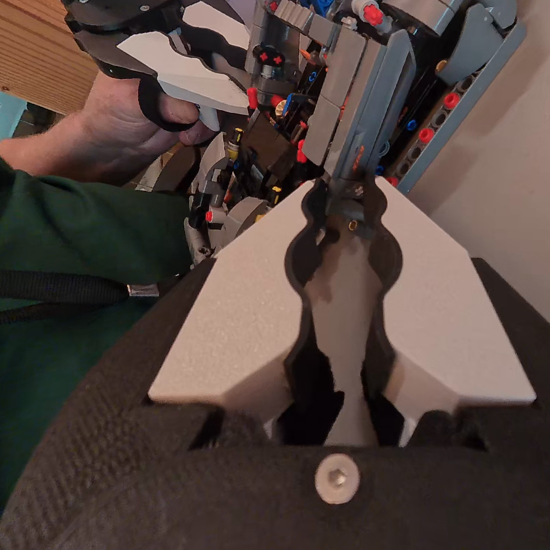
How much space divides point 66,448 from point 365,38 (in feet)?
0.414

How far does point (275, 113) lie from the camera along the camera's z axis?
18.1cm

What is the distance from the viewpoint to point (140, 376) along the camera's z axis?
0.075 m

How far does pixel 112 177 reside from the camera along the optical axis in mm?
405

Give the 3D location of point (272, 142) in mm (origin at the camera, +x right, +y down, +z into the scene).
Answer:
(0, -63, 171)

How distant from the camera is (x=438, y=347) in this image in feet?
0.229

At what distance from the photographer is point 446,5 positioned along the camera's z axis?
0.100m

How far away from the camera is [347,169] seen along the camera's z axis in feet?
0.435

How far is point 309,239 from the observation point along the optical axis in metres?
0.105

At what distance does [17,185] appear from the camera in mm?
325

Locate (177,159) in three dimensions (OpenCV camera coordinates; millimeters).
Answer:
(-146, -190, 612)

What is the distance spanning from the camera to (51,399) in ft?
0.860

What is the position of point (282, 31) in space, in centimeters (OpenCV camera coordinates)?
(0.4, -11.8, 16.7)
